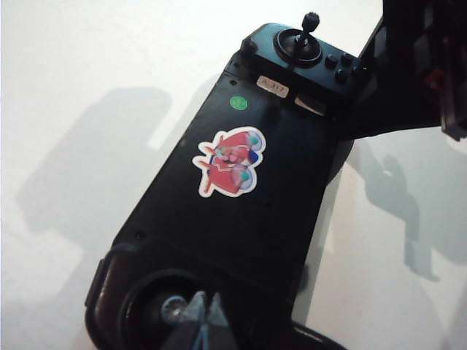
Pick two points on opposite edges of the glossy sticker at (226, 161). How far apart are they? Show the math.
True span ≈ 3.6 cm
Opposite edges: (193, 162), (260, 161)
Span in pixels = √((260 − 193)² + (162 − 161)²) = 67 px
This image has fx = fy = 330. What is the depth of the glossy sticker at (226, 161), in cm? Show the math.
Distance = focal length × true span ÷ span in pixels = 330 × 3.6 ÷ 67 = 17.7 cm
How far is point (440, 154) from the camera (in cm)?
28.5
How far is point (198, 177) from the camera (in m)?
0.16
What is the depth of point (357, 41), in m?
0.30
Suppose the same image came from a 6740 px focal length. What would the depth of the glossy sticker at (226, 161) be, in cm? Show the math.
Distance = focal length × true span ÷ span in pixels = 6740 × 3.6 ÷ 67 = 362.1 cm
